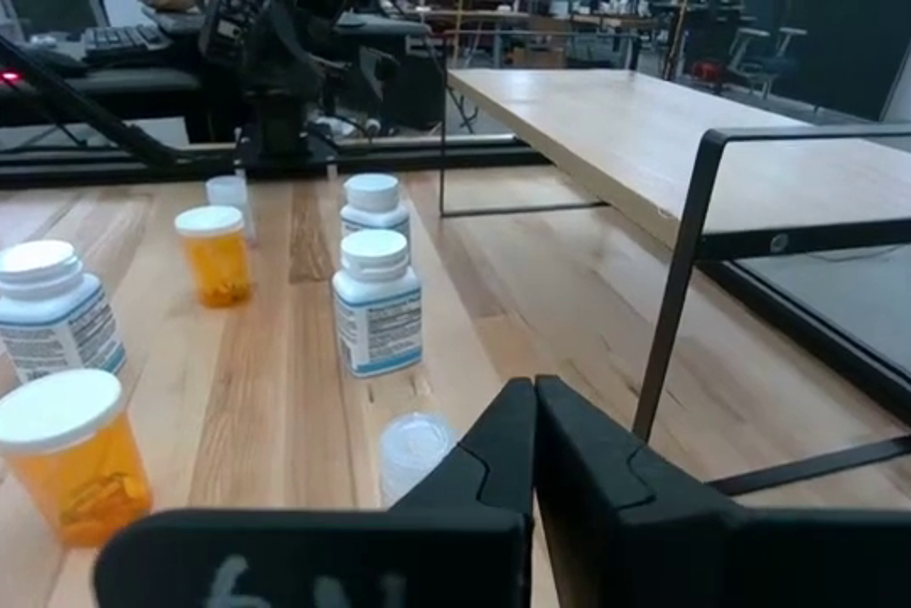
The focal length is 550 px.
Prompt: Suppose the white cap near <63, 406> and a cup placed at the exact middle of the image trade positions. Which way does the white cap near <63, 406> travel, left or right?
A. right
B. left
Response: A

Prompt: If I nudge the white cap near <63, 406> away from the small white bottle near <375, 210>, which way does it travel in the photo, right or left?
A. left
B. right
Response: A

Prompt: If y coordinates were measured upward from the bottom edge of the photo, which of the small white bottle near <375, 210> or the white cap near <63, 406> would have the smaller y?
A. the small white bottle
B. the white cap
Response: B

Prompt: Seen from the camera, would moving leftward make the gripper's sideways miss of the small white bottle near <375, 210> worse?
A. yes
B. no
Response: B

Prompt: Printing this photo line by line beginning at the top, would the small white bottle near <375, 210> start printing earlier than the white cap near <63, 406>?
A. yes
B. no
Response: A

